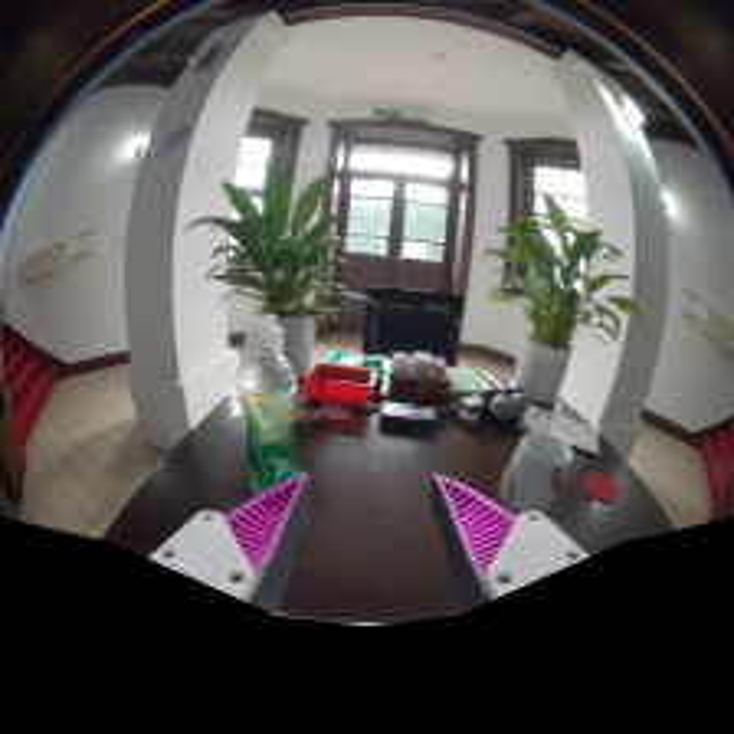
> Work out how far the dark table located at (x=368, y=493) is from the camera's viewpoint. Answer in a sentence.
The photo places the dark table located at (x=368, y=493) at a depth of 0.38 metres.
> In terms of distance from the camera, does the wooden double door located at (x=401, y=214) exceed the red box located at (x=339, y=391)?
Yep
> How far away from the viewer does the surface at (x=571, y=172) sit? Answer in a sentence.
Relative to the camera, the surface at (x=571, y=172) sits at a depth of 1.96 metres.
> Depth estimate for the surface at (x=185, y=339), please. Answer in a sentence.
In camera coordinates, the surface at (x=185, y=339) has a depth of 1.28 metres.
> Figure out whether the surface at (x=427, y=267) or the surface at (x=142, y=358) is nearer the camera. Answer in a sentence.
Between the surface at (x=142, y=358) and the surface at (x=427, y=267), the one that comes first in depth is the surface at (x=142, y=358).
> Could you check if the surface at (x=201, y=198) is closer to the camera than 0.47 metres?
Nope
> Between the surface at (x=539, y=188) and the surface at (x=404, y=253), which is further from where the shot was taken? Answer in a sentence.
When the surface at (x=404, y=253) and the surface at (x=539, y=188) are compared by camera distance, the farther is the surface at (x=404, y=253).
